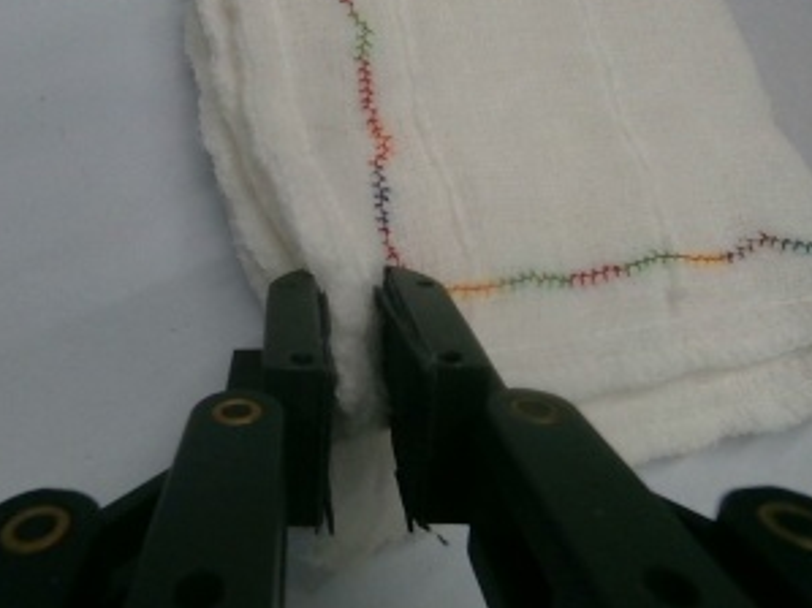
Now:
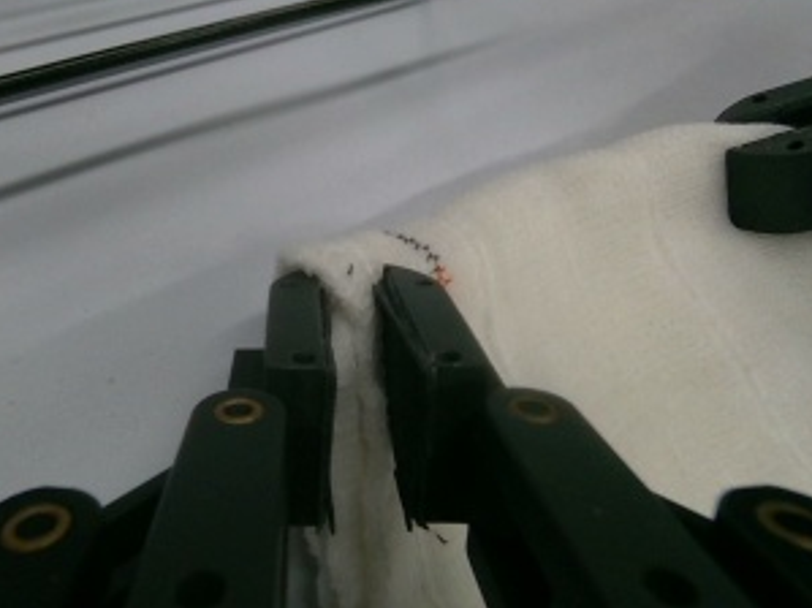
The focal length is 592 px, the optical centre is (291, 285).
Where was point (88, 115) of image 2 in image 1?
out of view
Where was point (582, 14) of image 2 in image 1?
out of view
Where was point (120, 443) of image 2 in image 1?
[51, 157]
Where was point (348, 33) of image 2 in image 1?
out of view
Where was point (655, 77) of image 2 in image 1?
out of view
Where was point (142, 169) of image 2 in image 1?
out of view
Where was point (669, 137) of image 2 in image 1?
out of view
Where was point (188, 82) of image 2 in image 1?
out of view
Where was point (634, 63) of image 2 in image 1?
out of view
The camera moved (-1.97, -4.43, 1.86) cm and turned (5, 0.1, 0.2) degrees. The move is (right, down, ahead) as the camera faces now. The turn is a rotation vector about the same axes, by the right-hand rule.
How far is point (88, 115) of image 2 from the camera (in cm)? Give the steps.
Same point in image 1: out of view, so can't triangulate
Depth by eye ~ 13.5 cm
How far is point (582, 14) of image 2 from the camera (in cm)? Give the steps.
Same point in image 1: out of view, so can't triangulate
Depth by eye ~ 19.2 cm
